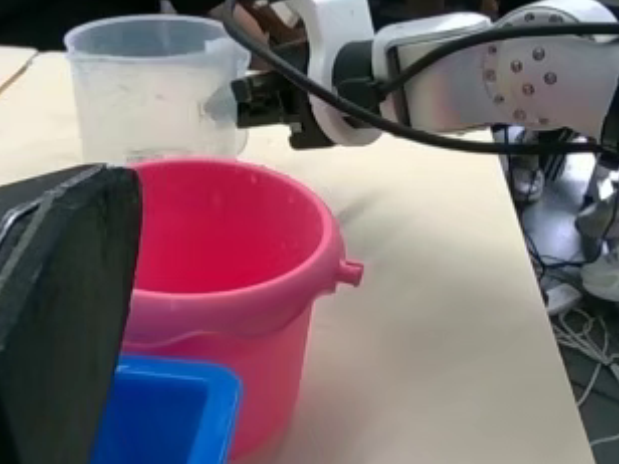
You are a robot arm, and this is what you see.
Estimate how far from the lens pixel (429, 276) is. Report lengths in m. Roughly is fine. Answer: 0.41 meters
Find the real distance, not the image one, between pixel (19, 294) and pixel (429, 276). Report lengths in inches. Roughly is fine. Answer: 14 inches
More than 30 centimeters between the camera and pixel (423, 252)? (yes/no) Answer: Yes
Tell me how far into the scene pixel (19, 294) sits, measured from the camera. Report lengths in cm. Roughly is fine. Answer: 6 centimeters
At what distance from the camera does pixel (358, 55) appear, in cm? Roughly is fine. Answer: 38 centimeters
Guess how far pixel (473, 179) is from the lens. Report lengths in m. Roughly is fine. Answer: 0.51 meters
